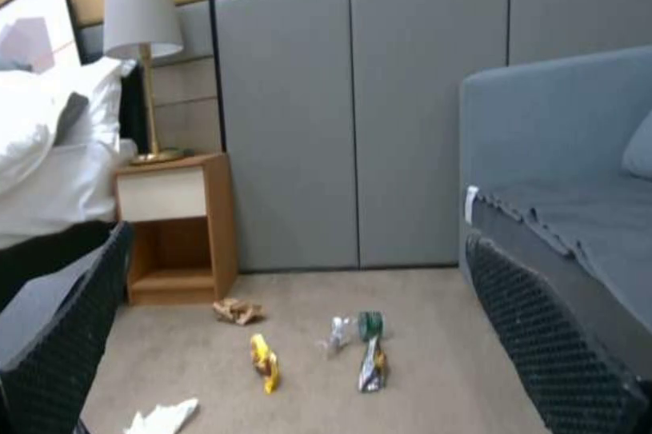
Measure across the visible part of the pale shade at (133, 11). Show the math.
True size ≈ 25.6 cm
Opposite edges: (105, 11), (175, 11)
Size in pixels = 175 - 105 = 70 px
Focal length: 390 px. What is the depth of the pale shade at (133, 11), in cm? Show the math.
Depth = focal length × true size / size in pixels = 390 × 25.6 / 70 = 142.6 cm
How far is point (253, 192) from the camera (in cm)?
172.6
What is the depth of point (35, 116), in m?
1.225
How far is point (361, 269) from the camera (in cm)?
169.8
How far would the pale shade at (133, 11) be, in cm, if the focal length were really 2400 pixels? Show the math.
Depth = focal length × true size / size in pixels = 2400 × 25.6 / 70 = 877.7 cm
